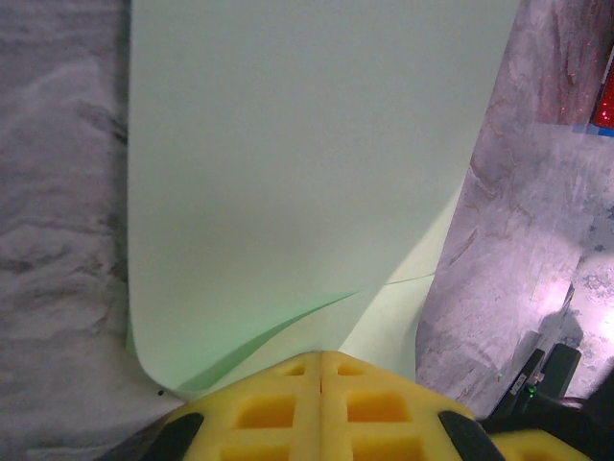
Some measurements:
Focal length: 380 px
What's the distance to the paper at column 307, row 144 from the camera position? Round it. Depth: 7 cm.
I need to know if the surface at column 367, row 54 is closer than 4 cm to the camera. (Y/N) N.
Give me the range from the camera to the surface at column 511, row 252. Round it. The depth is 21 cm.
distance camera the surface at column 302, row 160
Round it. Somewhere near 7 cm.
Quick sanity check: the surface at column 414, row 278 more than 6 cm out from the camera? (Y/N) Y.
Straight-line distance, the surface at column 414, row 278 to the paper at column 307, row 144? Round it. 7 cm
